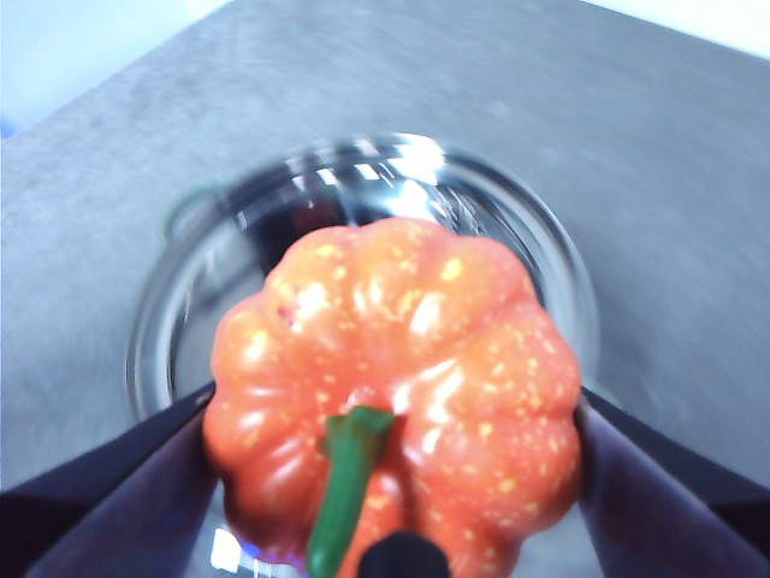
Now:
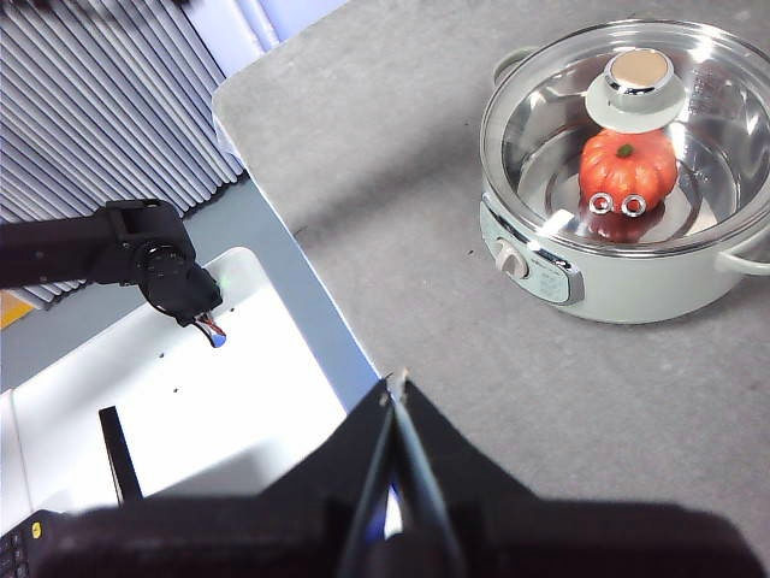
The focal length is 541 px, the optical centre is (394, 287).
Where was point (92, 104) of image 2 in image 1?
out of view
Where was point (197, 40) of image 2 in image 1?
out of view
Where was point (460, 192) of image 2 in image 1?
hidden
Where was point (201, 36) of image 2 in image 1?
out of view
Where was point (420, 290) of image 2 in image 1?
hidden
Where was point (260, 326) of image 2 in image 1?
out of view
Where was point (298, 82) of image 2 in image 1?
out of view
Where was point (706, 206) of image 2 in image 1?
hidden
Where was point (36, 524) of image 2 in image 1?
out of view
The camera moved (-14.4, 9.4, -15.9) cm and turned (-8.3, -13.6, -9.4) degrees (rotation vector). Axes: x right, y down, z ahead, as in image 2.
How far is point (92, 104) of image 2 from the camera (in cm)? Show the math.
Match in image 1: out of view, so can't triangulate
Estimated depth ≈ 140.2 cm
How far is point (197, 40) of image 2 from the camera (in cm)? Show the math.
Match in image 1: out of view, so can't triangulate
Estimated depth ≈ 143.3 cm
